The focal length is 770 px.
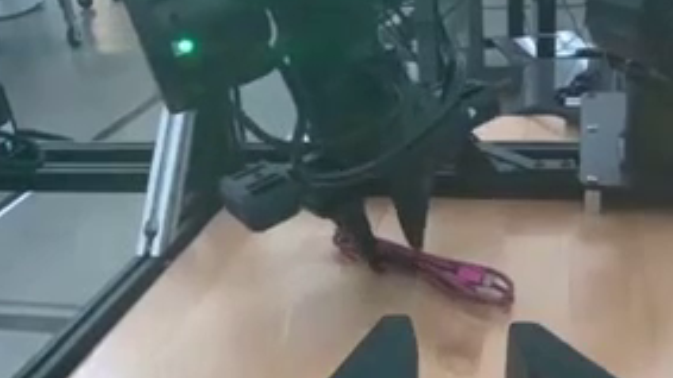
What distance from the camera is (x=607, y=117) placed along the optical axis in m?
0.629

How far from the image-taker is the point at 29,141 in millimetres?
748

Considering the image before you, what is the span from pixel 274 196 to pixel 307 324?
0.082 metres

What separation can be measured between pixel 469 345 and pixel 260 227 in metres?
0.138

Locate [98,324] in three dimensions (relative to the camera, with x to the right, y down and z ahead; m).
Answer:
(-0.147, 0.086, 0.496)

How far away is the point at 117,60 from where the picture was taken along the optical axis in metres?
4.291

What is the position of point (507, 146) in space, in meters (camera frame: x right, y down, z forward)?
(0.142, -0.035, 0.629)

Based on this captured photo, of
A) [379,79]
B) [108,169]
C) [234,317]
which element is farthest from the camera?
[108,169]

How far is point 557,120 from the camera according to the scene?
710 mm

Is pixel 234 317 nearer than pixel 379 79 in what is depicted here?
No

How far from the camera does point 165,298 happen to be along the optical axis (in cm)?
51.9

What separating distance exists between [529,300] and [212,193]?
29.3cm

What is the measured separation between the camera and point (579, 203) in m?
0.573

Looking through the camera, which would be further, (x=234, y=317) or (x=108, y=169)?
(x=108, y=169)

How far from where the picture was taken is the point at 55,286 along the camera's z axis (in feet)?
7.233

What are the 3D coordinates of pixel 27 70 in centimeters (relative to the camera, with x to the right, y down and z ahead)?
(-164.7, -63.1, 437.4)

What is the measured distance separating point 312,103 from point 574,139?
289 mm

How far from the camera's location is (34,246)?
2.452 meters

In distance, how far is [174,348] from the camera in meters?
0.464

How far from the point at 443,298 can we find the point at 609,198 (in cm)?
16.6

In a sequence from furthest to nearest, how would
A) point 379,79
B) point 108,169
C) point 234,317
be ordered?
point 108,169 > point 234,317 > point 379,79

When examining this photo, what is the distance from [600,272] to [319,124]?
0.202m
